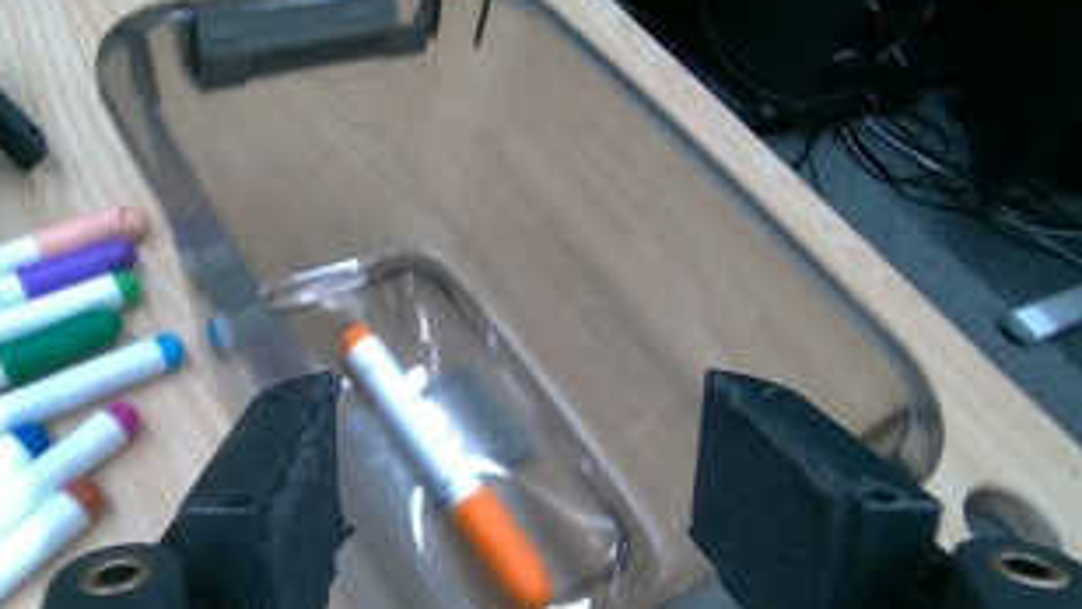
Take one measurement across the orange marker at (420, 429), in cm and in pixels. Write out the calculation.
Real span ≈ 14.0 cm
Endpoints: (349, 329), (545, 606)
Span in pixels = sqrt((545 - 349)^2 + (606 - 329)^2) = 339 px
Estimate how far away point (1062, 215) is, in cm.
175.0
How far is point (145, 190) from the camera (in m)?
0.364
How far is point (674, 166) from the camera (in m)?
0.258
